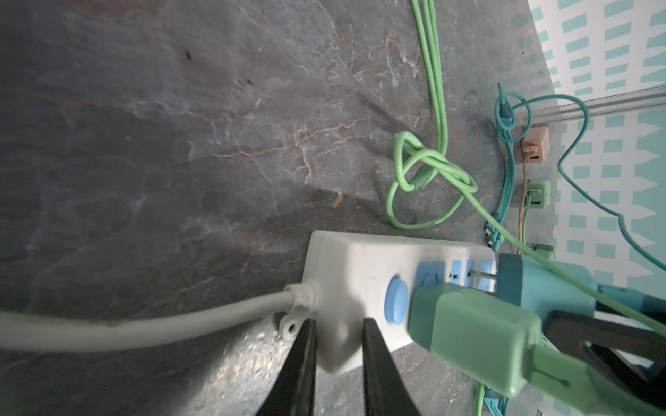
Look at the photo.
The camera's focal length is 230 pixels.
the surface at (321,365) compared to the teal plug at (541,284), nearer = The surface at (321,365).
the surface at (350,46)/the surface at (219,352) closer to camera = The surface at (219,352).
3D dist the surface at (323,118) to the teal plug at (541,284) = 15.3 centimetres.
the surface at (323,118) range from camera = 11.6 centimetres.
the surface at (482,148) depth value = 25.3 centimetres.
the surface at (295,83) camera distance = 10.5 centimetres.
